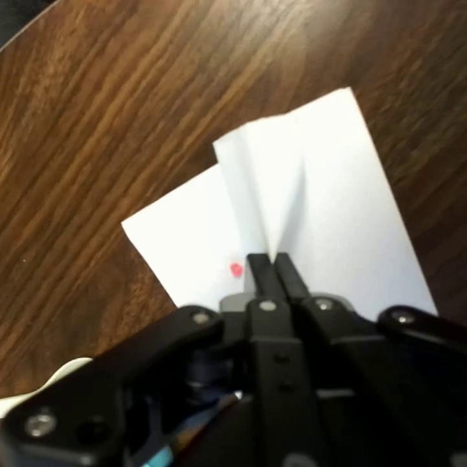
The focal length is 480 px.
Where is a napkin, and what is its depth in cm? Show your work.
Position in the image: (203, 226)
Endpoints: (162, 286), (393, 198)
Span in the image = sqrt((393 - 162)**2 + (286 - 198)**2) = 247 px
Physical span ~ 11.2 cm
Depth = focal length * physical span / span in the image = 480 * 11.2 / 247 = 21.8 cm
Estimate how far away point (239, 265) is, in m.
0.225
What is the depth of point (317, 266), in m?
0.207
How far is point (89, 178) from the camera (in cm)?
22.6
